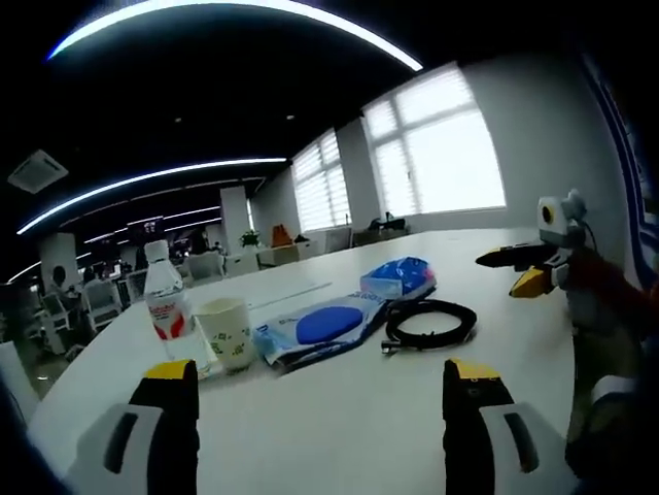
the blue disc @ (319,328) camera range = 30.5 centimeters
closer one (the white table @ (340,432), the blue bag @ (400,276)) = the white table
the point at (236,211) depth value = 488.4 centimeters
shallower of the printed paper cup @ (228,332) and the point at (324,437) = the point at (324,437)
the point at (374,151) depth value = 284.5 centimeters
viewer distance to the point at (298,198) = 471.8 centimeters
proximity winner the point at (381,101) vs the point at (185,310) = the point at (185,310)
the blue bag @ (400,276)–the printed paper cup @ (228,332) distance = 28.4 centimeters
